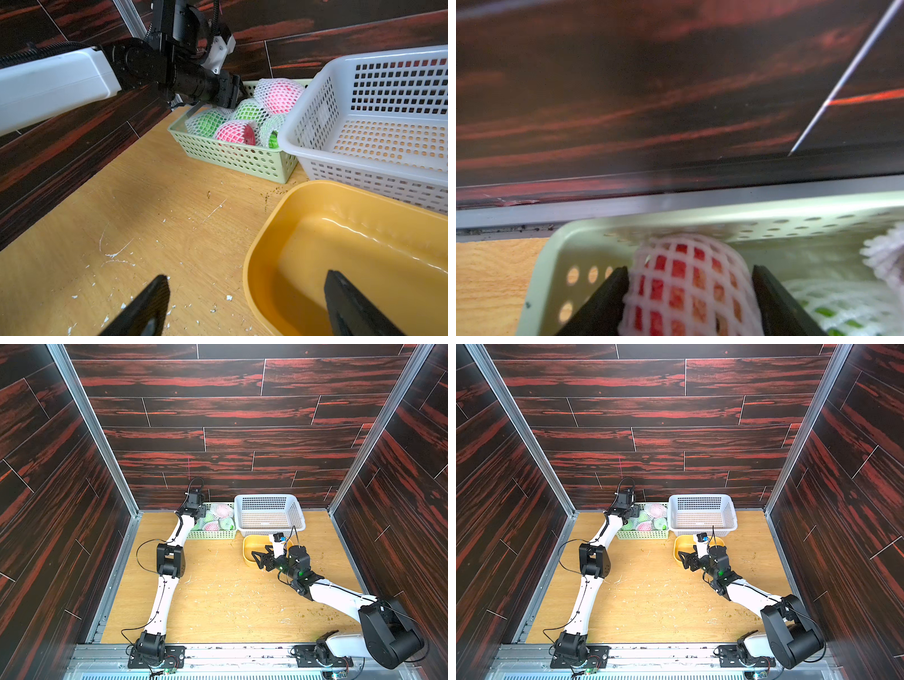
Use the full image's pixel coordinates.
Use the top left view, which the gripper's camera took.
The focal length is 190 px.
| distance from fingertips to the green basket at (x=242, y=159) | 27 centimeters |
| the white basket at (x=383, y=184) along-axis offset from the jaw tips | 13 centimeters |
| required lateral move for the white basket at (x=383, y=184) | Right |
